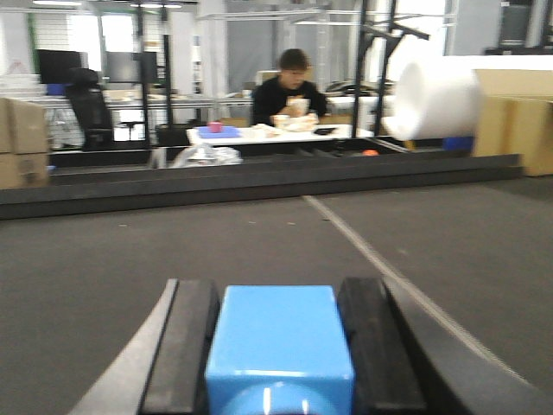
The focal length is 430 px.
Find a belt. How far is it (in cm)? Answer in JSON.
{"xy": [173, 251], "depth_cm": 84.2}
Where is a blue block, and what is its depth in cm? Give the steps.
Location: (278, 341)
Edge pixels: (210, 350), (348, 350)
Size in the image = 348 - 210 = 138 px
Physical size ≈ 2.7 cm
Depth = focal length × physical size / size in the image = 430 × 2.7 / 138 = 8.4 cm
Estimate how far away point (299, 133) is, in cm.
237.1
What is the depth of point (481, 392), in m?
0.07
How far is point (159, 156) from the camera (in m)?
1.78
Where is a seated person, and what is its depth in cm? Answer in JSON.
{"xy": [289, 86], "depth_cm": 251.3}
